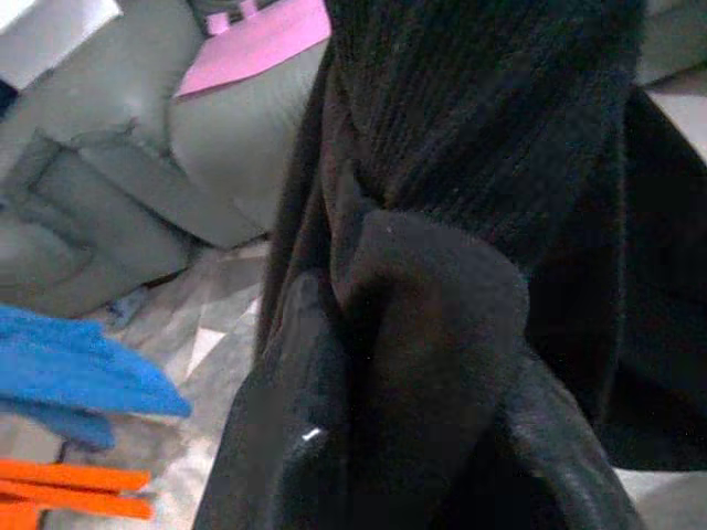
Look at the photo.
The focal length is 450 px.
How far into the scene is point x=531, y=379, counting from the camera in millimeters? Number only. 60
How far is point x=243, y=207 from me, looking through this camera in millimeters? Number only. 1002
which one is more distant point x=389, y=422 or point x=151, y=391 point x=151, y=391
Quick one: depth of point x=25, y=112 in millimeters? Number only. 893
